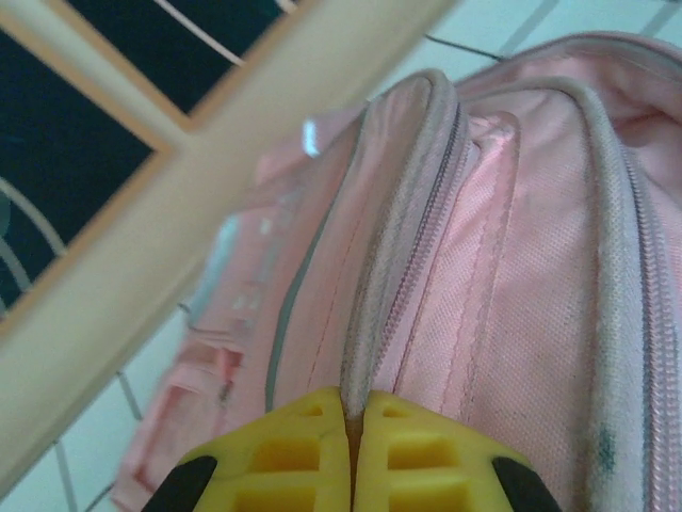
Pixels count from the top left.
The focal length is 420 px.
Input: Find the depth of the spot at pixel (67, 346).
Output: About 44.0 centimeters.
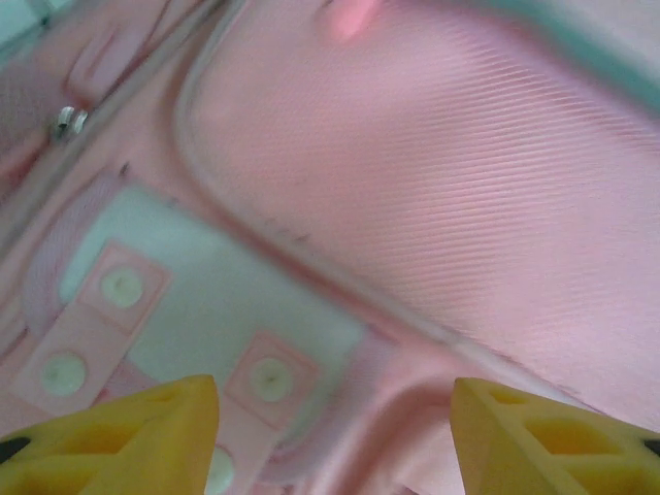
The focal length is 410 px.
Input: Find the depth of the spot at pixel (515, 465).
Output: About 6.8 centimeters.
